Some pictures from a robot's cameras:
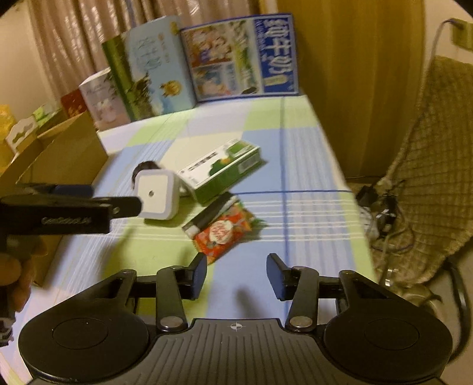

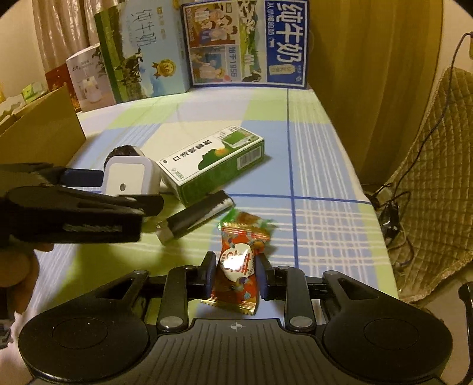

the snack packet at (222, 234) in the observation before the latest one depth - 23.5 cm.
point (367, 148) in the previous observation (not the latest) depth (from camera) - 70.6 cm.
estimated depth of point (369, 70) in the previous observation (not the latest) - 49.8 cm.
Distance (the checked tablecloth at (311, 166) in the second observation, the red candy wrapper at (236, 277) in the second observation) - 18.5 cm.
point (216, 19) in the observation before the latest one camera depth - 100.7 cm.
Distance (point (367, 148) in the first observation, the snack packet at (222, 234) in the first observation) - 73.3 cm.
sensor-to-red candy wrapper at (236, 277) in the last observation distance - 12.6 cm.
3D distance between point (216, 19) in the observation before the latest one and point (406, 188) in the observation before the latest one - 135.8 cm.
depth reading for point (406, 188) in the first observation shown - 57.5 cm.
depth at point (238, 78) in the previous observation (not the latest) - 50.5 cm.
